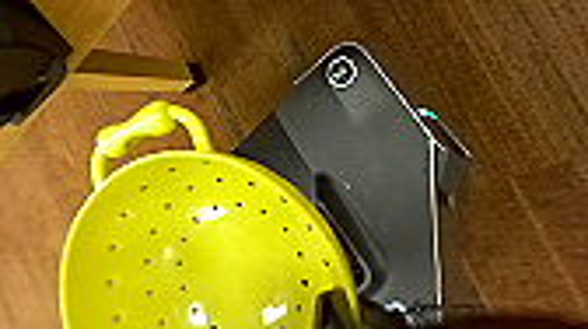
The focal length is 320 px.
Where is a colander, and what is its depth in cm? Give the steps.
Location: (204, 250)
Edge pixels: (78, 215), (320, 215)
Size in the image = 320 - 78 = 242 px
Actual size ≈ 11.3 cm
Distance from the camera = focal length * actual size / size in the image = 320 * 11.3 / 242 = 14.9 cm
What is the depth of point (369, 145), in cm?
58.3
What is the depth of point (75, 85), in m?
0.77
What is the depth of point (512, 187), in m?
0.75
